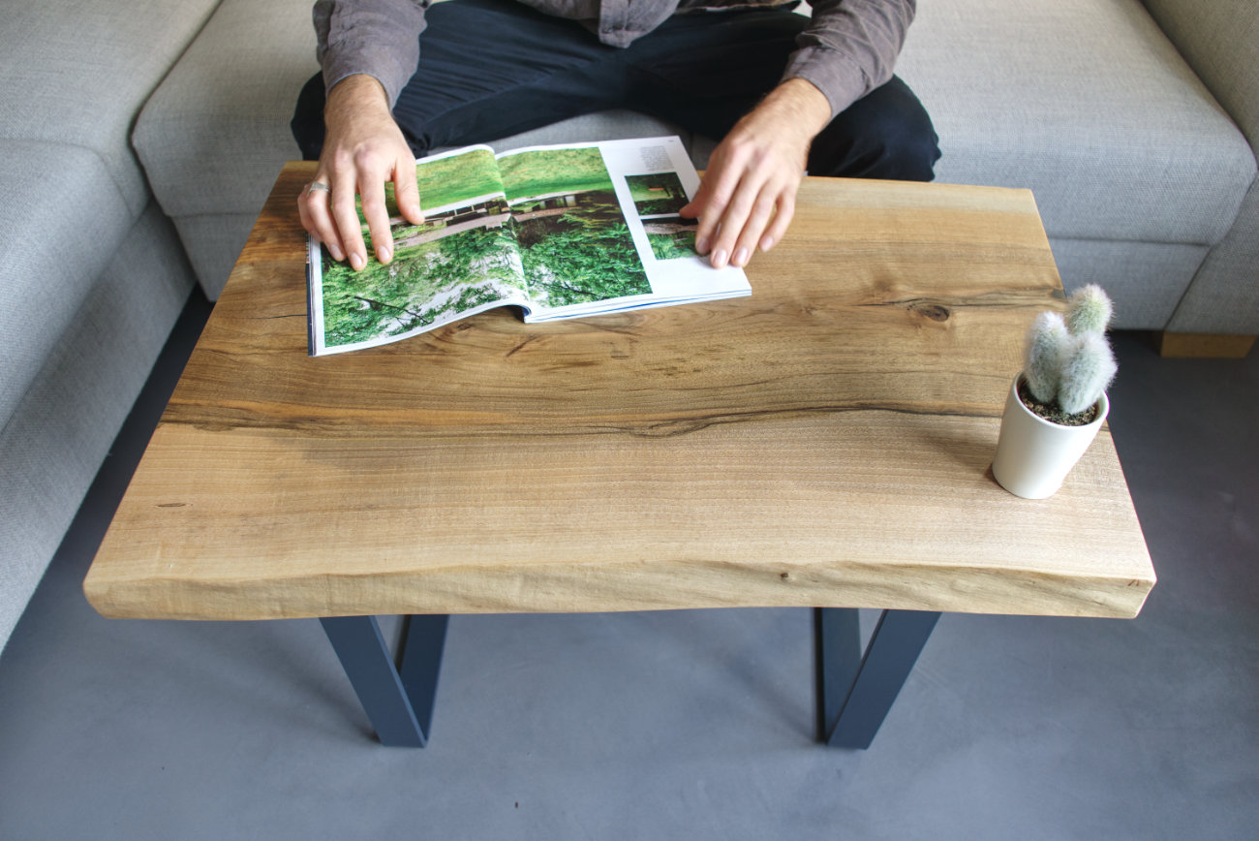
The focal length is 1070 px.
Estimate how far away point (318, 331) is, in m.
0.928
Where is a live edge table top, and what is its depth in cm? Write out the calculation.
Position in the image: (636, 444)
Edge pixels: (130, 488), (1120, 406)
Span in pixels = sqrt((1120 - 130)**2 + (488 - 406)**2) = 993 px
Real span ~ 77.2 cm
Distance = focal length * real span / span in pixels = 1070 * 77.2 / 993 = 83.2 cm
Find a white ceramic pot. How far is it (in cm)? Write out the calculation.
Position in the image: (1039, 449)
Edge pixels: (994, 476), (1109, 400)
Span in pixels = sqrt((1109 - 994)**2 + (476 - 400)**2) = 138 px
Real span ~ 10.0 cm
Distance = focal length * real span / span in pixels = 1070 * 10.0 / 138 = 77.5 cm
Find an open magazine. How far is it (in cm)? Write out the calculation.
Position in the image: (523, 243)
Edge pixels: (311, 289), (692, 194)
Span in pixels = sqrt((692 - 311)**2 + (289 - 194)**2) = 393 px
Real span ~ 36.4 cm
Distance = focal length * real span / span in pixels = 1070 * 36.4 / 393 = 99.1 cm
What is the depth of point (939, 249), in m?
1.027
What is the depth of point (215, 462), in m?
0.829
